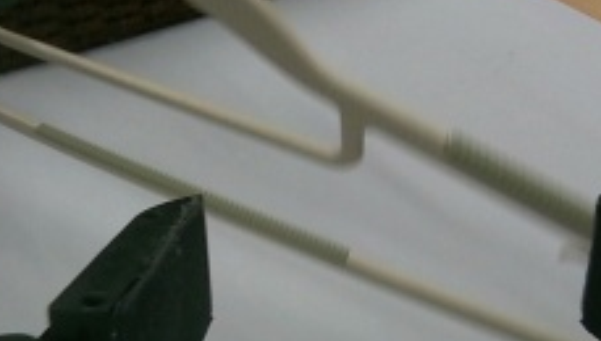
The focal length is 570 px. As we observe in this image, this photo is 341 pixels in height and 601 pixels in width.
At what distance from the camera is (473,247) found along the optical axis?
0.284 m

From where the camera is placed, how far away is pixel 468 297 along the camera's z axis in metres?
0.262

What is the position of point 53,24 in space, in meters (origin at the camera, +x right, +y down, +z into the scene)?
(-0.158, -0.094, 0.386)

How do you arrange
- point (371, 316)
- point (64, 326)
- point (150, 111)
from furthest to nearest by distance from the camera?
point (150, 111)
point (371, 316)
point (64, 326)

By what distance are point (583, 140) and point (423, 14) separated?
17.2 centimetres

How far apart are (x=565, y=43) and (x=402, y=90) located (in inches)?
5.72

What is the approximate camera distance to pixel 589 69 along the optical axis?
39.7 cm

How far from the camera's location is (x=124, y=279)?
7.7 cm

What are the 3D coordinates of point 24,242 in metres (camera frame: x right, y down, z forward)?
(-0.135, 0.036, 0.289)

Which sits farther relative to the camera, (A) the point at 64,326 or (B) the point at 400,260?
(B) the point at 400,260

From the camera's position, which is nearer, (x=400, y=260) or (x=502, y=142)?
(x=400, y=260)

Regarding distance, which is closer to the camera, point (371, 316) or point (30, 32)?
point (371, 316)

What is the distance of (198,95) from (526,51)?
239mm

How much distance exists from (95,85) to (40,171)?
0.268ft

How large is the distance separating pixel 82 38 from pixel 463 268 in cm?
29.4

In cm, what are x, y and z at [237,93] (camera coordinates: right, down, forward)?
(-4.0, -5.0, 37.8)

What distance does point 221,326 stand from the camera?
10.01 inches

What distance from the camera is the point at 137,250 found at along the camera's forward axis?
8.5 centimetres

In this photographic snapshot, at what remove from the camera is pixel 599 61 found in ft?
1.325

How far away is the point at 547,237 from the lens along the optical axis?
0.943 ft

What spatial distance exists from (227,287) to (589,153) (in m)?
0.229

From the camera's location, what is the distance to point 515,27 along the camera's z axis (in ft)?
1.438

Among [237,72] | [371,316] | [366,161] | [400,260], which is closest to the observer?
[371,316]
